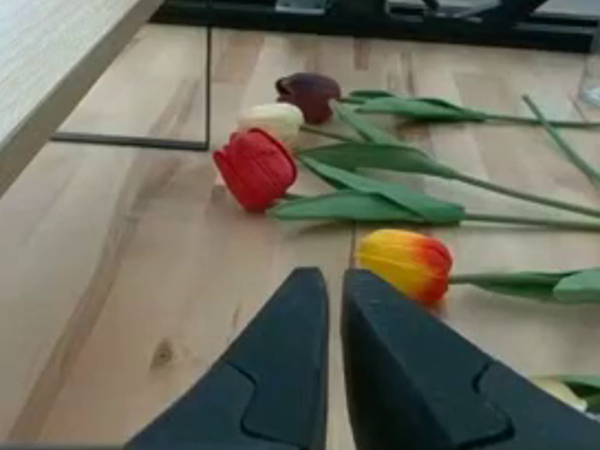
Q1. On which side should I place a label so it sits over the long leaf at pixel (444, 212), right or left?
A1. right

Q2. If the long leaf slid sideways at a constant speed, which way, right or left, would get it out of the photo later?
A2. left

